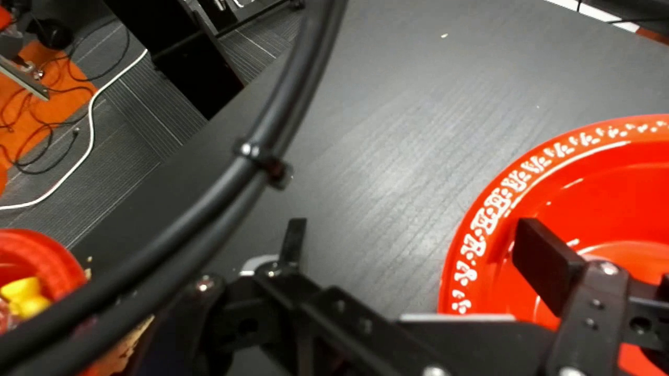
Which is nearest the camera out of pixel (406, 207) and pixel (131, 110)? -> pixel (406, 207)
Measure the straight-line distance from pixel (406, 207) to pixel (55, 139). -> around 1.620 m
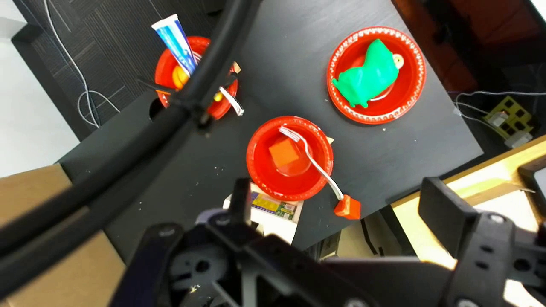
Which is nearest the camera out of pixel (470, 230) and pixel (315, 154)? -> pixel (470, 230)
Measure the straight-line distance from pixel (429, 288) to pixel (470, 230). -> around 0.032 m
